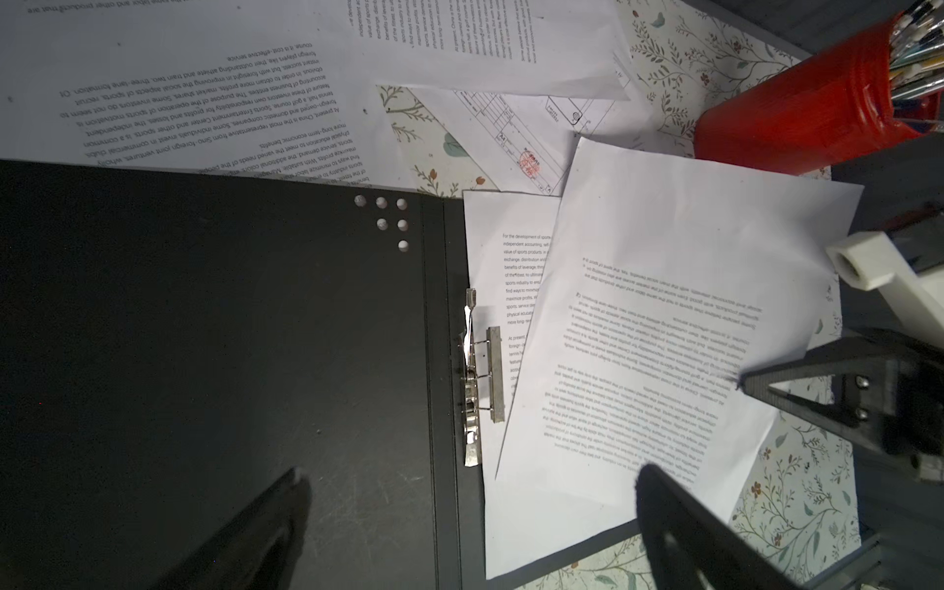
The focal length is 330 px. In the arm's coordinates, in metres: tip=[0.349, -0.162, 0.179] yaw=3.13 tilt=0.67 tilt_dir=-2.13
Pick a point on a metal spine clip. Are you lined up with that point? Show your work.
Metal spine clip: pixel (493, 342)
Going straight down, the gripper lands at: (384, 391)
Error right in the picture ≈ 0.079 m
Error up in the picture ≈ 0.032 m
Picture right, in the arm's axes = (cos(yaw), sin(yaw)) = (cos(3.13), sin(3.13)) = (-1.000, 0.012)
Picture up, in the arm's axes = (-sin(yaw), cos(yaw)) = (-0.012, -1.000)
Move = error right × picture right + error up × picture up = 0.079 × (-1.000, 0.012) + 0.032 × (-0.012, -1.000) = (-0.079, -0.031) m
New position = tip + move = (0.349, -0.162) + (-0.079, -0.031) = (0.270, -0.193) m
Length of the move = √((-0.079)² + (-0.031)²) = 0.085 m
Lined up (within 0.02 m)? 0.085 ≥ 0.02, so no
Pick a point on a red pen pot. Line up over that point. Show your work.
Red pen pot: pixel (811, 119)
Going straight down, the gripper lands at: (384, 391)
Error right in the picture ≈ 0.364 m
Error up in the picture ≈ 0.222 m
Picture right, in the arm's axes = (cos(yaw), sin(yaw)) = (cos(3.13), sin(3.13)) = (-1.000, 0.012)
Picture up, in the arm's axes = (-sin(yaw), cos(yaw)) = (-0.012, -1.000)
Move = error right × picture right + error up × picture up = 0.364 × (-1.000, 0.012) + 0.222 × (-0.012, -1.000) = (-0.367, -0.218) m
New position = tip + move = (0.349, -0.162) + (-0.367, -0.218) = (-0.018, -0.380) m
Length of the move = √((-0.367)² + (-0.218)²) = 0.427 m
Lined up before moving (within 0.02 m)? 0.427 ≥ 0.02, so no
